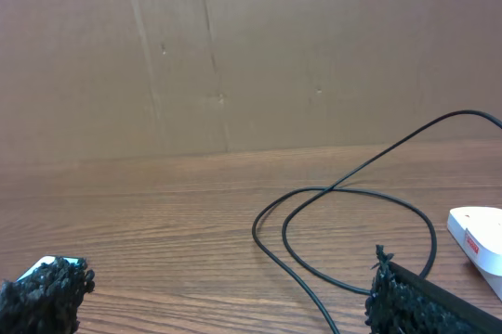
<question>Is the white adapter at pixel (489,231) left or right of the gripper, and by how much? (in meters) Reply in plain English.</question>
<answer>The arm's lateral step to align the jaws with the white adapter at pixel (489,231) is 0.228 m to the right.</answer>
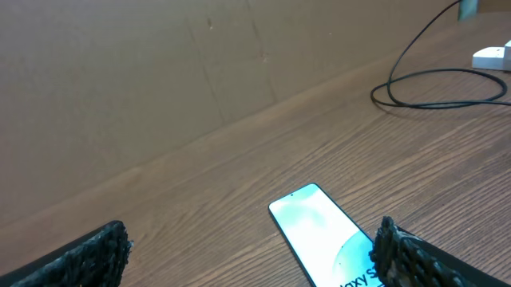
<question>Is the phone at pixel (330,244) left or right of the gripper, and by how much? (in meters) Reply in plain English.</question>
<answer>The arm's lateral step to align the jaws with the phone at pixel (330,244) is 0.079 m to the right.</answer>
